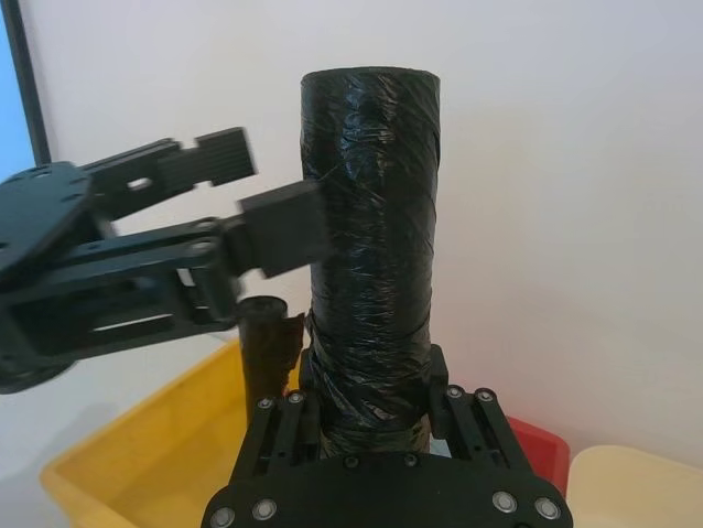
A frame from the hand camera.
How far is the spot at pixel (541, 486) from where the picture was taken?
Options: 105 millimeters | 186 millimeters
105 millimeters
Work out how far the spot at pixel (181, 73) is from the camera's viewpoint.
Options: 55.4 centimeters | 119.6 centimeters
55.4 centimeters
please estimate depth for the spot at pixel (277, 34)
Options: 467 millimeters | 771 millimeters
467 millimeters
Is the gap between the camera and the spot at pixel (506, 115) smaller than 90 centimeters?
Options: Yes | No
Yes
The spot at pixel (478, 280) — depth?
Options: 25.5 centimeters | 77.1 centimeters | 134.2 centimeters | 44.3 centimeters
44.3 centimeters
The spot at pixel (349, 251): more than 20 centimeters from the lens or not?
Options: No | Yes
No
